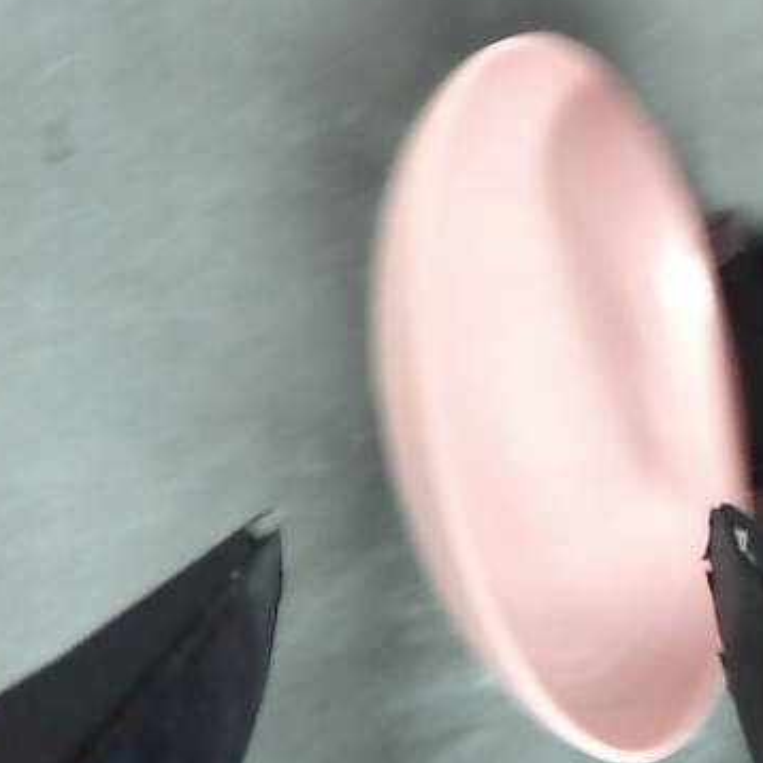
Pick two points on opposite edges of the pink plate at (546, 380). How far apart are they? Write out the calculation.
Real size ≈ 18.5 cm
Opposite edges: (503, 41), (614, 762)
Size in the image = √((614 - 503)² + (762 - 41)²) = 729 px
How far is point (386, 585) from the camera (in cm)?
35.3
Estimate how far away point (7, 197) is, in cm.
36.9
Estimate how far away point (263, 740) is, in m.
0.34
